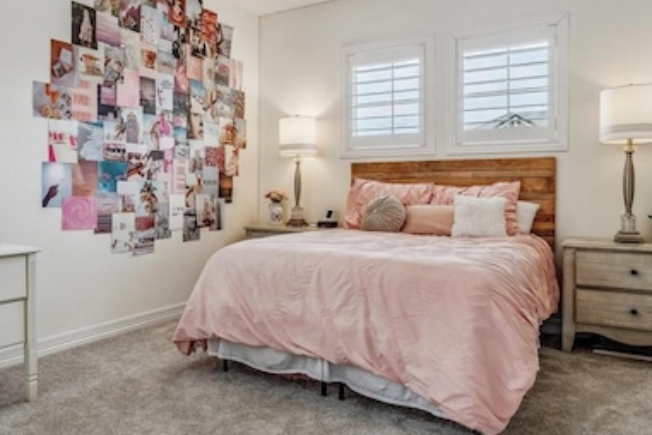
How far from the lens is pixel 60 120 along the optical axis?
3102mm

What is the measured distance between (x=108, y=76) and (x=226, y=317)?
185cm

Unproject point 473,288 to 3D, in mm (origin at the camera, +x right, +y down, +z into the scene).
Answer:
(565, 278, 2283)

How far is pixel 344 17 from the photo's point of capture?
4.82 m

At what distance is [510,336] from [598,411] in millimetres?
751

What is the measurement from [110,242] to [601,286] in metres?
3.09

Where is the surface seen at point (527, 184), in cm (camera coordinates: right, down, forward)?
(142, -25, 419)

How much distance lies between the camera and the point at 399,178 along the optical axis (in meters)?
4.60

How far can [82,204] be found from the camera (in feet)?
10.8

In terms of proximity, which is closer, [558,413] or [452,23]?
[558,413]

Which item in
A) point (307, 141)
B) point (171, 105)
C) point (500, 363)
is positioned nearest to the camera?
point (500, 363)

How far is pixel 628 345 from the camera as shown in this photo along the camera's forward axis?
3.67 m

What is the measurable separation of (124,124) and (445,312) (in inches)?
97.1

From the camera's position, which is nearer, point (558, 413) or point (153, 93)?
point (558, 413)

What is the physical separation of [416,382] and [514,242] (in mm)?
1521

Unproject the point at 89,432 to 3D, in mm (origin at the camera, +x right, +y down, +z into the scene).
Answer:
(-965, 879, 2114)

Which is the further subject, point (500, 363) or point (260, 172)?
point (260, 172)

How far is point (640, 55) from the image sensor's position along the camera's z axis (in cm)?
394

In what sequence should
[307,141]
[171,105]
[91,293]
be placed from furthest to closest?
[307,141], [171,105], [91,293]

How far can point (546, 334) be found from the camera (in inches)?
159

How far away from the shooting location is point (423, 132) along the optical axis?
4567mm

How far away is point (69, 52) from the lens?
10.3 feet

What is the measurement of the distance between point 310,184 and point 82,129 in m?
2.26
